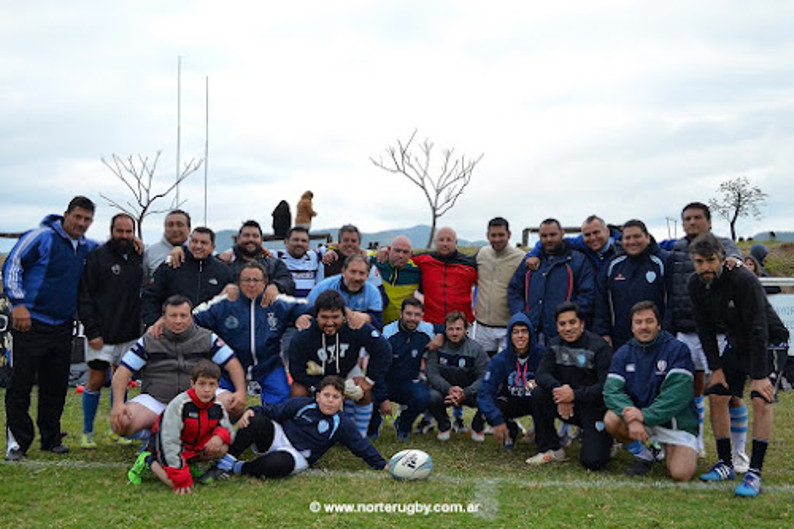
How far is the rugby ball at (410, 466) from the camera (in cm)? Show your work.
Endpoints: (388, 464), (433, 464)
Real size ≈ 32.8 cm
Size in pixels = 433 - 388 = 45 px
Focal length ≈ 690 px
Depth = focal length × real size / size in pixels = 690 × 32.8 / 45 = 502.9 cm
